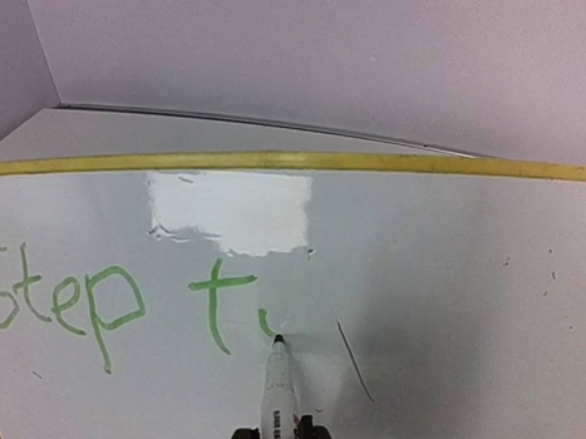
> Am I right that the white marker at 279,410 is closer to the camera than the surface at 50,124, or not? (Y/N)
Y
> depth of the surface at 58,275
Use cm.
That's 15.5 centimetres.
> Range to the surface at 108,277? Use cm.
The surface at 108,277 sits about 15.2 centimetres away.
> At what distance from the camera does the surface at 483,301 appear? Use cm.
Maybe 13.8 centimetres.
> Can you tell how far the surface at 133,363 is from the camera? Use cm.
Roughly 15.6 centimetres from the viewpoint.
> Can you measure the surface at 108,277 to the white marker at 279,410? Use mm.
Roughly 93 millimetres in a straight line.
